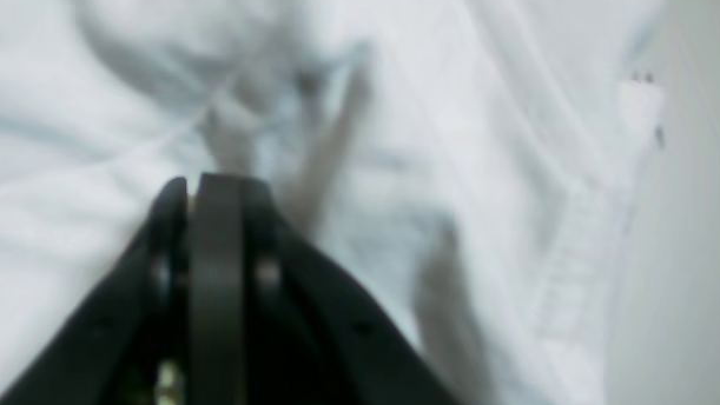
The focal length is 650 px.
- Find the depth of the point at (695, 65). (in cm)
- about 15.2 centimetres
- Find the depth of the point at (651, 404). (in cm)
- about 13.4 centimetres
- Find the depth of the point at (682, 35). (in cm)
- about 15.2 centimetres
- Find the depth of the point at (649, 377). (in cm)
- about 13.5 centimetres
- Find the depth of the point at (701, 303). (in cm)
- about 14.0 centimetres
